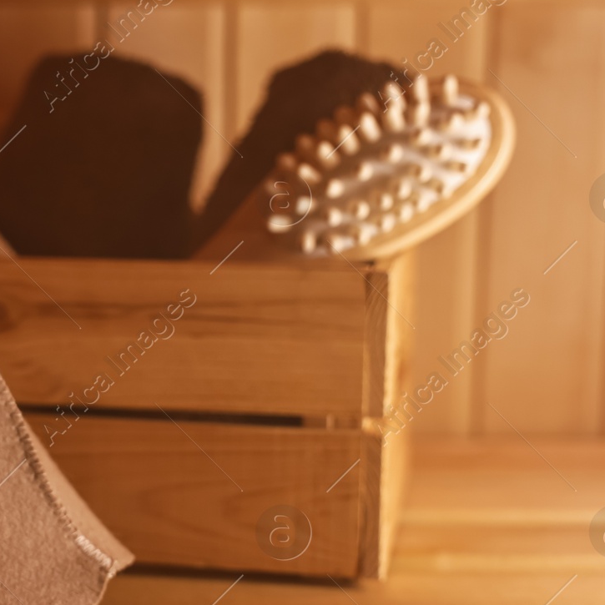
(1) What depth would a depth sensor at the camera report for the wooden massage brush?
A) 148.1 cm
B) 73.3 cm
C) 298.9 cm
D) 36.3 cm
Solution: B
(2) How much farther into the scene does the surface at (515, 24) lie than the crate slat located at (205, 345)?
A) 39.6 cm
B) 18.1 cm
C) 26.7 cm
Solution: C
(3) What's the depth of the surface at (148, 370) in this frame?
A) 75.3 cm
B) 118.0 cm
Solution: A
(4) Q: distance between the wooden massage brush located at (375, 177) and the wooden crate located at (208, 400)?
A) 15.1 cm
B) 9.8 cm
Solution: A
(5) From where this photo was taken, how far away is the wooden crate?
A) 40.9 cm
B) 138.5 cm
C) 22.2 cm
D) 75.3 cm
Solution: D
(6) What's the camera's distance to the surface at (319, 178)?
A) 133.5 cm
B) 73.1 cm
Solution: B
